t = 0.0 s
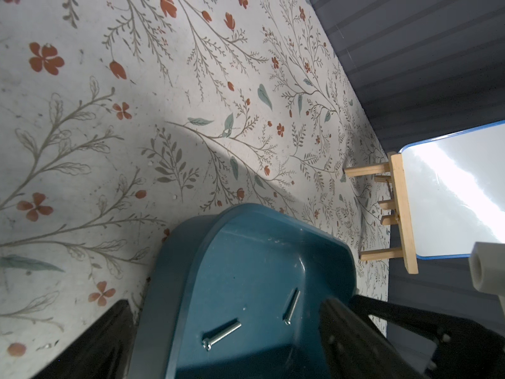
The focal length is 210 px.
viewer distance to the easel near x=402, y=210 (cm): 36.6
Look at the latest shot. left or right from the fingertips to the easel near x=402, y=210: right
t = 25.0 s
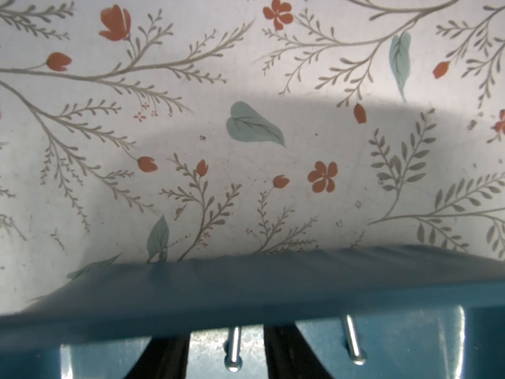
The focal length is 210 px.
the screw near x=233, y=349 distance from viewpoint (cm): 11.1
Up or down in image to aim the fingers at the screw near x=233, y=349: down
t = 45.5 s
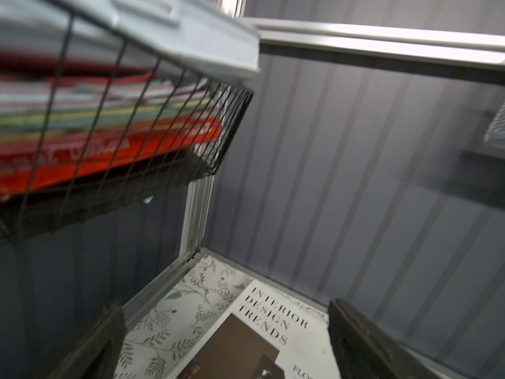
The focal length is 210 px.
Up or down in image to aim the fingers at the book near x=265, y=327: down
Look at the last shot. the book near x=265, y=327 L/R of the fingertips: right
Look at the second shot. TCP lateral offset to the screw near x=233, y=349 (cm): 0.5 right
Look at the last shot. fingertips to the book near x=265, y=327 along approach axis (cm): 13.1
